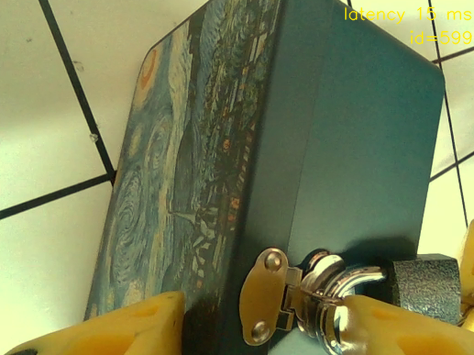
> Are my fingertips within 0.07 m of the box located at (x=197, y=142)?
Yes.
